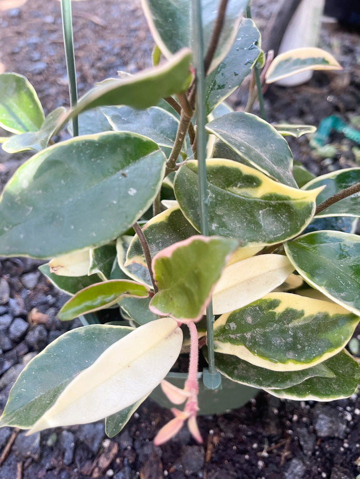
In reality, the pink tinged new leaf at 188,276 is 2 centimetres wide.
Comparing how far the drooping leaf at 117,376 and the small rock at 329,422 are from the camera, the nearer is the drooping leaf.
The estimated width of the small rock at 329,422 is 2 centimetres.
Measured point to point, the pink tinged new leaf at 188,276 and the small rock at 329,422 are 19 centimetres apart.
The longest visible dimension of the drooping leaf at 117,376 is 7 centimetres.
